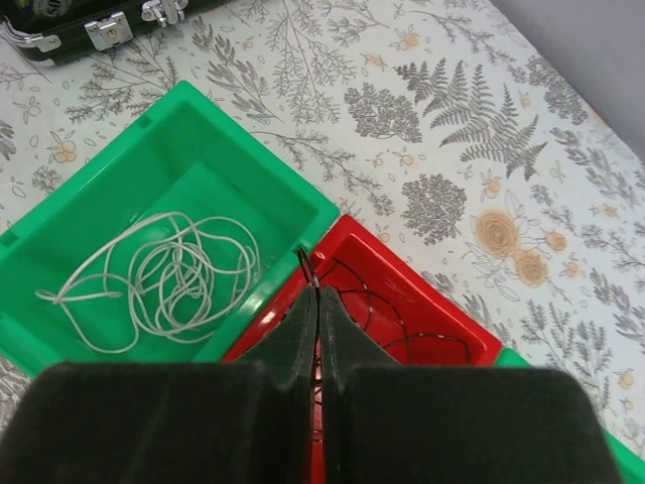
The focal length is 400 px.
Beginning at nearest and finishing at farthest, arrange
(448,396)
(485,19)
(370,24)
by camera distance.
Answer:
(448,396) → (370,24) → (485,19)

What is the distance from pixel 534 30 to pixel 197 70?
12.77 inches

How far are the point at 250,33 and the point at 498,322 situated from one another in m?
0.31

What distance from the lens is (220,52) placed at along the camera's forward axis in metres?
0.32

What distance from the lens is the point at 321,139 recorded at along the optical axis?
0.32 metres

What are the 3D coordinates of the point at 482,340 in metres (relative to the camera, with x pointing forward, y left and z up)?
(0.223, -0.090, -0.053)

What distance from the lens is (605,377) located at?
32.2 centimetres

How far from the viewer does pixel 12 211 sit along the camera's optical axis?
0.27m

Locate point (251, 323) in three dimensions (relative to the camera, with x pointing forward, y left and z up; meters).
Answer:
(0.203, 0.037, -0.039)

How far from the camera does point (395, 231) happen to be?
31.6 cm

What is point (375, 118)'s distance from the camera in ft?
1.10

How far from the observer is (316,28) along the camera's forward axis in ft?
1.14

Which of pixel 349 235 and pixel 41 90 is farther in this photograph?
pixel 41 90

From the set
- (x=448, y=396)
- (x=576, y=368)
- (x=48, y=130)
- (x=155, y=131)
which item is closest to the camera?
(x=448, y=396)

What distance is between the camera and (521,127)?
0.36m

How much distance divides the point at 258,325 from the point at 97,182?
0.11 m

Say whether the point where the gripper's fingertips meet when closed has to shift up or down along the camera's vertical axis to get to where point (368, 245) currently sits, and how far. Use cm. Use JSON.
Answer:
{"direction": "up", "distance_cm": 2.0}

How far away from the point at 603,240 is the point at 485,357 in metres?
0.22

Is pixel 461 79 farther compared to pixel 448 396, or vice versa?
pixel 461 79

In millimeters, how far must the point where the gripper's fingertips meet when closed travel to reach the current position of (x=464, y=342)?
120

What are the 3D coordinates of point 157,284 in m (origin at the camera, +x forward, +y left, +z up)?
(0.247, 0.103, -0.024)

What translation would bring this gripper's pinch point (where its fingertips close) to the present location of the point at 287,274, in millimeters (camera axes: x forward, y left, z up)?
(63, 17, 4)

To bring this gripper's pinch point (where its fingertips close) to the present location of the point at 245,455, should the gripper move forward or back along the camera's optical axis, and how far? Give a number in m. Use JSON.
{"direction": "back", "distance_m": 0.116}

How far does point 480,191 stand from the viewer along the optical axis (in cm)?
33.9

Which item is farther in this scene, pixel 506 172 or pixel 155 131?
pixel 506 172

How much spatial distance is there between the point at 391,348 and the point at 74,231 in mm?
212

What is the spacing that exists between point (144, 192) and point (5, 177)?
0.340 ft
